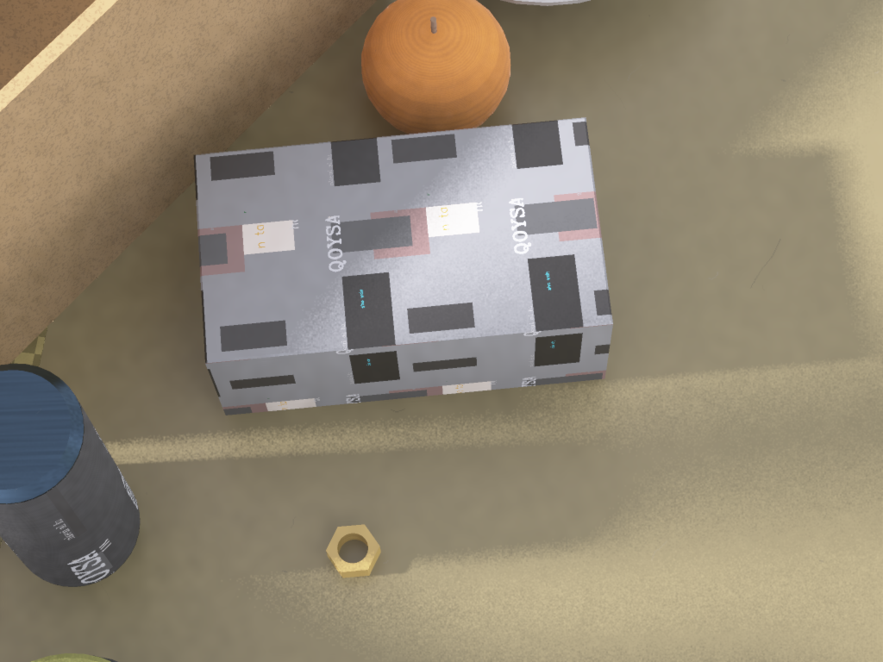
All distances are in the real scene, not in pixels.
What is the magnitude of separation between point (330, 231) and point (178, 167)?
97 mm

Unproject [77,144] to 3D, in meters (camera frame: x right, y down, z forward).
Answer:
(-0.142, -0.073, 0.809)

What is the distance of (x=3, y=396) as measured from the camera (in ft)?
2.448

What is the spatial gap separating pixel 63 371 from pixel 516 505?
20.3cm

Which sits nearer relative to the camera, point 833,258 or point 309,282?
point 309,282

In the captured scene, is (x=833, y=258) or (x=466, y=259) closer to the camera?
(x=466, y=259)

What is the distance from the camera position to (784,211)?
910 millimetres

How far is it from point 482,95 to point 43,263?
0.650 ft

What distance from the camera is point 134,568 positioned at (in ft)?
2.823

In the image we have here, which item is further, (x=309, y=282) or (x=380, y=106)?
(x=380, y=106)

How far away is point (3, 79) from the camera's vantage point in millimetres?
938

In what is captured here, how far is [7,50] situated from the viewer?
0.943 meters

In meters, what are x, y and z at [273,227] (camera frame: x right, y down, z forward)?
(-0.068, -0.042, 0.839)

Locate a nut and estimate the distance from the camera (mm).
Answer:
[346,536], 855 mm

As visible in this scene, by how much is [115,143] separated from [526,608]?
0.253m

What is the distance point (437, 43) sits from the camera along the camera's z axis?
34.47 inches

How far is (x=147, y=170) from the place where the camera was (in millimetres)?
876

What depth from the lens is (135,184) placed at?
0.876 meters
